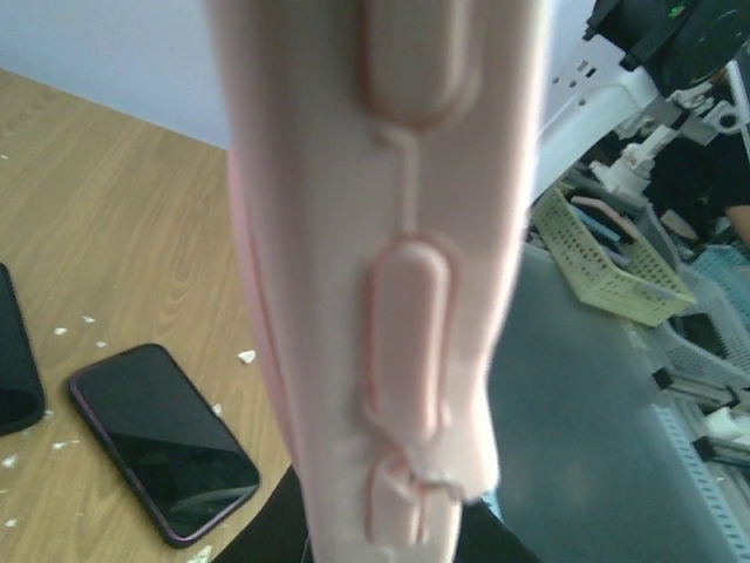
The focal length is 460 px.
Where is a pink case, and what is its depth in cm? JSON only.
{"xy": [383, 116], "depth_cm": 4.2}
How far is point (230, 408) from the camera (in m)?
0.381
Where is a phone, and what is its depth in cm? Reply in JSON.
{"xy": [176, 452], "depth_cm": 32.9}
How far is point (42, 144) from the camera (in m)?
0.489
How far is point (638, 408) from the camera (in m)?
0.652
